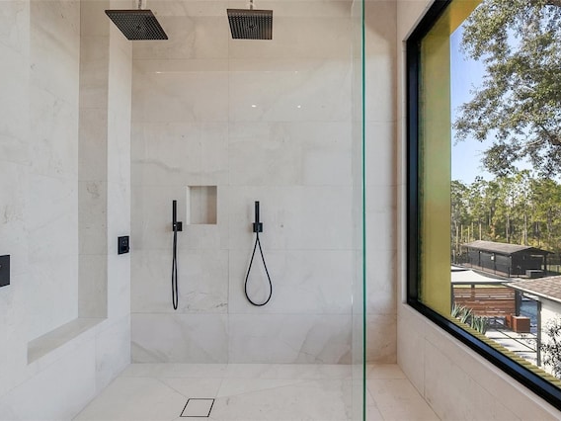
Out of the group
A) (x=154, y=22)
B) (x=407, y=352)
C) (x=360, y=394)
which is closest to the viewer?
(x=360, y=394)

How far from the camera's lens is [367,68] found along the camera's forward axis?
7.13 ft

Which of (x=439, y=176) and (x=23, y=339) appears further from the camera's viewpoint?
(x=439, y=176)

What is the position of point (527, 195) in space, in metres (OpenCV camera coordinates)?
(0.91, -0.06, 1.20)

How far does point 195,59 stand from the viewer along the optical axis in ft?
5.64

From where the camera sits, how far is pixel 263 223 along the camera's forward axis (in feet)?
5.79

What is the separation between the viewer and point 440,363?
161cm

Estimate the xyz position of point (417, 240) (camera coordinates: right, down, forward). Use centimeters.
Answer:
(86, 19, 203)

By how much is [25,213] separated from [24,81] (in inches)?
20.7

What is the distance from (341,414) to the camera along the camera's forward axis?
144cm

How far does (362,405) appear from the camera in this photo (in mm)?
1195

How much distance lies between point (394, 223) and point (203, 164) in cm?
131

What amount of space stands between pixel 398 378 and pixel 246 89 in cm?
194

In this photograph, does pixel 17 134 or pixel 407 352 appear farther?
pixel 407 352

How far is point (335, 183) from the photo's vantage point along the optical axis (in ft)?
5.66

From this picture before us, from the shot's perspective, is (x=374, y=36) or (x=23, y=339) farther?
(x=374, y=36)

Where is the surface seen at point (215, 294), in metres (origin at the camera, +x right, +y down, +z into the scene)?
(-0.36, 0.46, 1.75)

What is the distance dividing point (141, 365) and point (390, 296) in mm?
1574

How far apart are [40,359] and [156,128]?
118cm

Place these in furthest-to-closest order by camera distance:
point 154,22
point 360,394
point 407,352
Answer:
1. point 407,352
2. point 154,22
3. point 360,394

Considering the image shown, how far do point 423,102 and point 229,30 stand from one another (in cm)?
122

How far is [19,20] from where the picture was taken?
1.23 m

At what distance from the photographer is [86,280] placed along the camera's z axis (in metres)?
1.67
